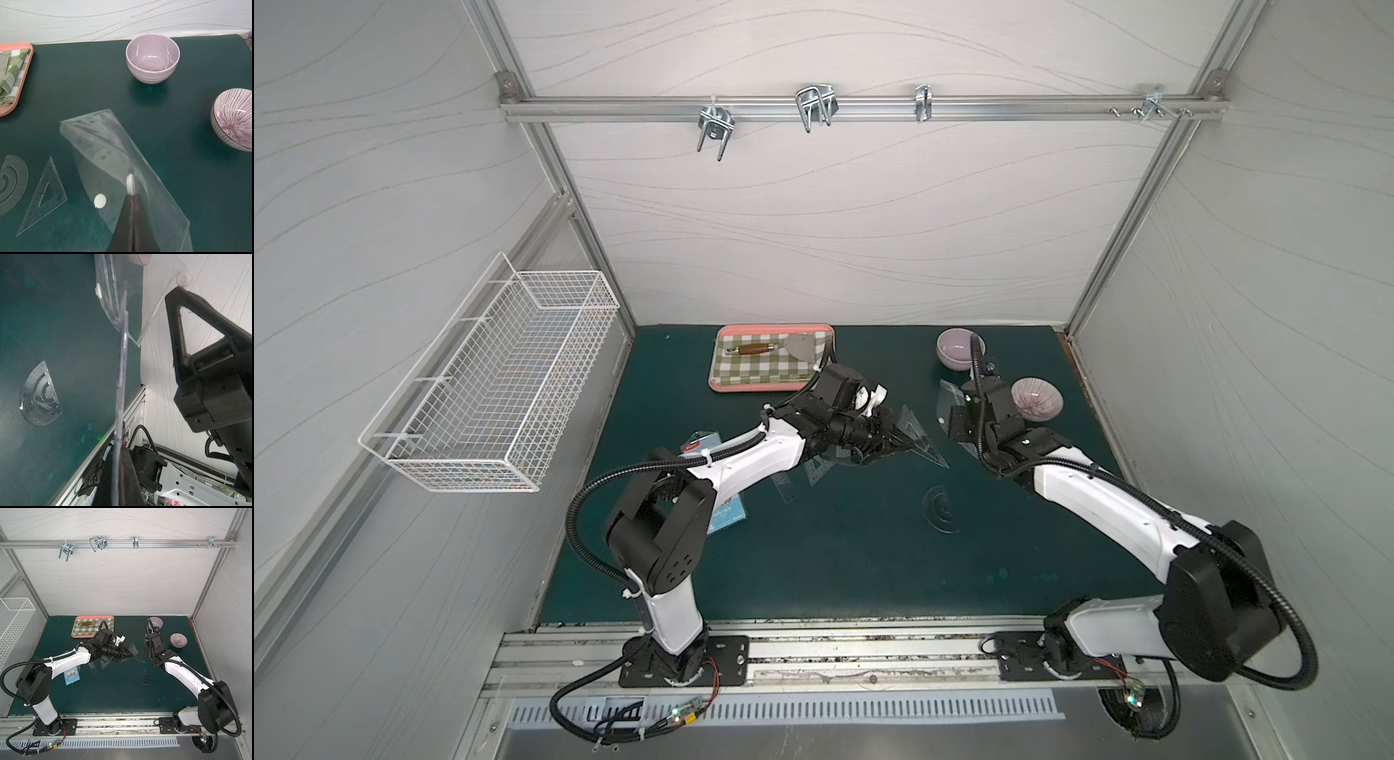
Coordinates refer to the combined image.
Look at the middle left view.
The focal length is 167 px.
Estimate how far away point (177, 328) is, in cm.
15.0
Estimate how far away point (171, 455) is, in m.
0.717
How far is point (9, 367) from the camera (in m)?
0.194
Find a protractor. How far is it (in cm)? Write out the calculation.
Location: (40, 396)
Edges: (19, 401), (54, 388)
Apparent span = sqrt((54 - 19)^2 + (401 - 388)^2) = 37 px
True span: about 5.2 cm
Distance = focal length * true span / apparent span = 167 * 5.2 / 37 = 23.5 cm
